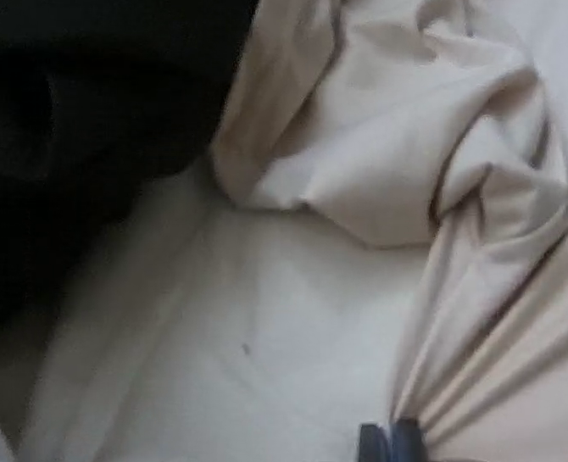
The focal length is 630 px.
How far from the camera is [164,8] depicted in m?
0.15

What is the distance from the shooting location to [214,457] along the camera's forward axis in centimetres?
15.7

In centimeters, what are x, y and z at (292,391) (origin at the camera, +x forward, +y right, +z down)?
(16.5, 0.2, 4.3)

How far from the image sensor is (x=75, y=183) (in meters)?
0.15

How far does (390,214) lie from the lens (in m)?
0.18

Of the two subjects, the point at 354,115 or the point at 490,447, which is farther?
the point at 354,115

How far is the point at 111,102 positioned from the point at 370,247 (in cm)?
8.7

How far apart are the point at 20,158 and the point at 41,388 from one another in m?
0.07

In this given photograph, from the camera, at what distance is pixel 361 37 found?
21.2cm

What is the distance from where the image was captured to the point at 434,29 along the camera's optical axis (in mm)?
212

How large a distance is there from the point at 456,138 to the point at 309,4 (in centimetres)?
6.9

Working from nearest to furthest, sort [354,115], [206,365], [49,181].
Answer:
[49,181] → [206,365] → [354,115]

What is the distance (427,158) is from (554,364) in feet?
0.23

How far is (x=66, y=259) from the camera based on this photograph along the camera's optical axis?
0.605 ft

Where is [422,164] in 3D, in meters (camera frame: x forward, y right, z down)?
(0.175, 0.039, -0.019)

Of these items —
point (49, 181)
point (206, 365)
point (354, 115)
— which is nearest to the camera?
point (49, 181)

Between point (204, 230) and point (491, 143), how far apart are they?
0.09m

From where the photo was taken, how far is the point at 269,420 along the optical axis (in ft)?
0.53

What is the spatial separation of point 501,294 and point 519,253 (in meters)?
0.01

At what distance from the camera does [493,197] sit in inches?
7.02

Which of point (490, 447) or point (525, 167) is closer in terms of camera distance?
point (490, 447)

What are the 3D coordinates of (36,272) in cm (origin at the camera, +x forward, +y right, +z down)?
(17.7, -7.4, 1.1)
